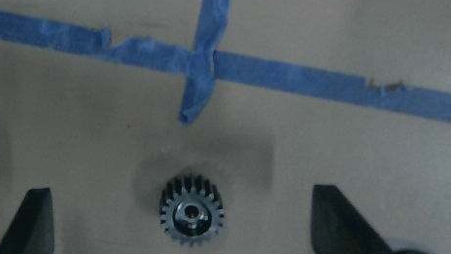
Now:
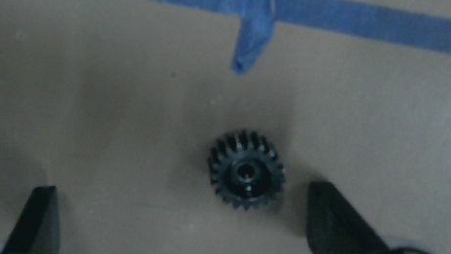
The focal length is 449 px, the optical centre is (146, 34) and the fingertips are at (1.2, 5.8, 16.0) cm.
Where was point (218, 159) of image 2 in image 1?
[166, 201]
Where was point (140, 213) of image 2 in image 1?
[101, 249]
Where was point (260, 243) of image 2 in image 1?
out of view
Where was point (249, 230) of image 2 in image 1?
out of view
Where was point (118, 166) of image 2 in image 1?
[81, 207]
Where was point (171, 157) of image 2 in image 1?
[127, 198]
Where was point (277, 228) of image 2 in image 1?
out of view
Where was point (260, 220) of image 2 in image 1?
out of view
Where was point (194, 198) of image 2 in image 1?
[148, 235]
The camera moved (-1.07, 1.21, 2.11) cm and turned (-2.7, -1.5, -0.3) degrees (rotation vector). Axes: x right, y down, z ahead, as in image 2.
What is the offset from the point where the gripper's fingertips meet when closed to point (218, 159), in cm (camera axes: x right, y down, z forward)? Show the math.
Match in image 1: (166, 201)
Lens distortion: small
Without the rotation = (166, 201) rotated by (2.7, 1.5, 0.3) degrees = (177, 178)
Shift in x = 177 - 218 = -41 px
Pixels from centre = 177 - 146 = 31 px
Depth = (focal length * move right - pixels from centre * move ahead) / shift = (449 * (-1.07) - 31 * 2.11) / (-41) = (-480.43 - 65.41) / (-41) = -545.84 / (-41) = 13.3 cm
Right of the camera = (x - centre x) * depth / focal length = (218 - 146) * 13.3 / 449 = 2.1 cm
Down from the camera = (y - centre y) * depth / focal length = (159 - 34) * 13.3 / 449 = 3.7 cm
Offset = (right, down, depth) - fingertips = (2.1, 3.7, 13.3) - (1.2, 5.8, 16.0) = (0.9, -2.1, -2.7) cm
Is that point where the fingertips would close? no
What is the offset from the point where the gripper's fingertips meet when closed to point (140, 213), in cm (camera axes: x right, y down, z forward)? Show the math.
Match in image 1: (101, 249)
Lens distortion: small
Without the rotation = (101, 249) rotated by (2.7, 1.5, 0.3) degrees = (113, 223)
Shift in x = 113 - 140 = -27 px
Pixels from centre = 113 - 146 = -33 px
Depth = (focal length * move right - pixels from centre * move ahead) / shift = (449 * (-1.07) - (-33) * 2.11) / (-27) = (-480.43 - (-69.63)) / (-27) = -410.8 / (-27) = 15.2 cm
Right of the camera = (x - centre x) * depth / focal length = (140 - 146) * 15.2 / 449 = -0.2 cm
Down from the camera = (y - centre y) * depth / focal length = (213 - 34) * 15.2 / 449 = 6.1 cm
Offset = (right, down, depth) - fingertips = (-0.2, 6.1, 15.2) - (1.2, 5.8, 16.0) = (-1.4, 0.3, -0.8) cm
Is that point where the fingertips would close? yes
